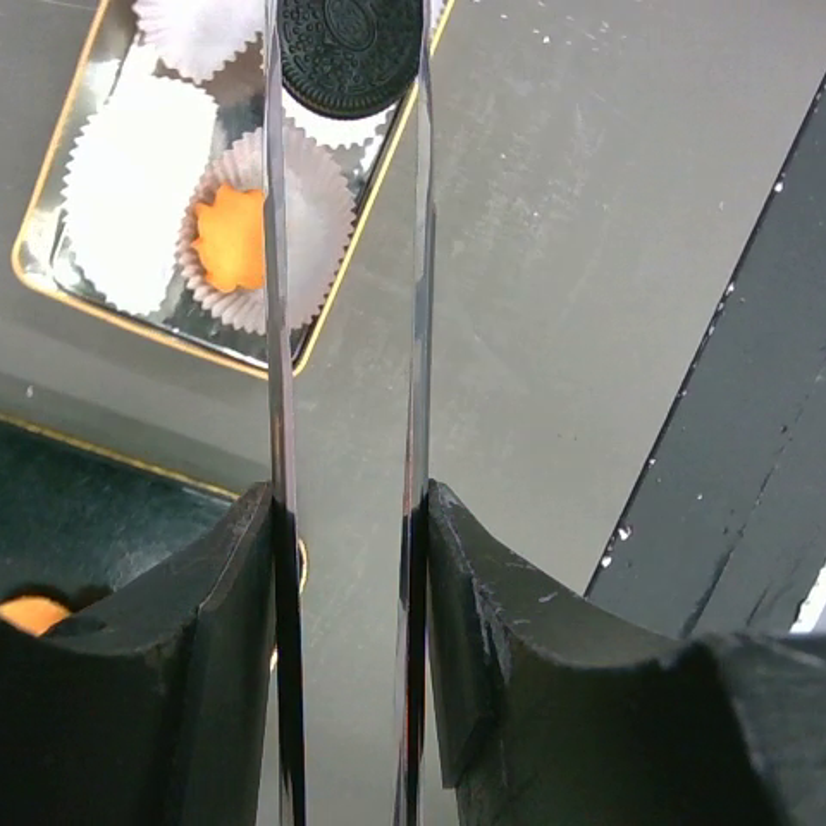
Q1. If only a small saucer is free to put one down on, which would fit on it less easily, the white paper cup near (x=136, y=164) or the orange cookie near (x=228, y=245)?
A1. The white paper cup.

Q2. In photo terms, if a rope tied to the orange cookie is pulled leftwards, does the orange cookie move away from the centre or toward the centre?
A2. Away from the centre.

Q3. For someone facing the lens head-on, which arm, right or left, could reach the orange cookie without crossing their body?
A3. Right.

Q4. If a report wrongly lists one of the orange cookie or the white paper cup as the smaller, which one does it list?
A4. The white paper cup.

